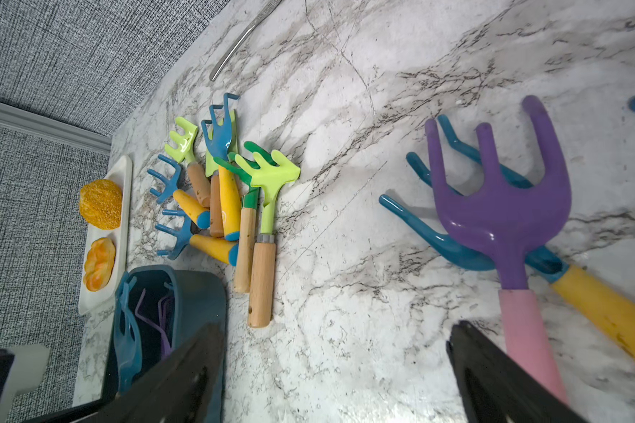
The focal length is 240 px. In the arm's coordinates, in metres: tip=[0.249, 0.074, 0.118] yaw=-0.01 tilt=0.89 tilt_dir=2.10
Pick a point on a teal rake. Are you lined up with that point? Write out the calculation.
Teal rake: at (448, 249)
Where the gripper would land if lowered straight down: (415, 306)
Gap right in the image ≈ 0.029 m
Gap up in the image ≈ 0.039 m
Image right, in the arm's axes = (cos(yaw), sin(yaw)) = (cos(-0.01), sin(-0.01)) = (1.000, -0.010)
Image up, in the arm's axes = (-sin(yaw), cos(yaw)) = (0.010, 1.000)
Move = gap right × image right + gap up × image up = 0.029 × (1.000, -0.010) + 0.039 × (0.010, 1.000) = (0.029, 0.039) m
Target = tip + move = (0.249, 0.074) + (0.029, 0.039) = (0.278, 0.113) m
Distance to move = √(0.029² + 0.039²) = 0.049 m
Lined up (within 0.02 m)? 0.049 ≥ 0.02, so no
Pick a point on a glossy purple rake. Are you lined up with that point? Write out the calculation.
Glossy purple rake: at (500, 215)
Where the gripper would land if lowered straight down: (415, 306)
Gap right in the image ≈ 0.062 m
Gap up in the image ≈ 0.056 m
Image right, in the arm's axes = (cos(yaw), sin(yaw)) = (cos(-0.01), sin(-0.01)) = (1.000, -0.010)
Image up, in the arm's axes = (-sin(yaw), cos(yaw)) = (0.010, 1.000)
Move = gap right × image right + gap up × image up = 0.062 × (1.000, -0.010) + 0.056 × (0.010, 1.000) = (0.063, 0.055) m
Target = tip + move = (0.249, 0.074) + (0.063, 0.055) = (0.312, 0.129) m
Distance to move = √(0.063² + 0.055²) = 0.084 m
Lined up (within 0.02 m)? 0.084 ≥ 0.02, so no
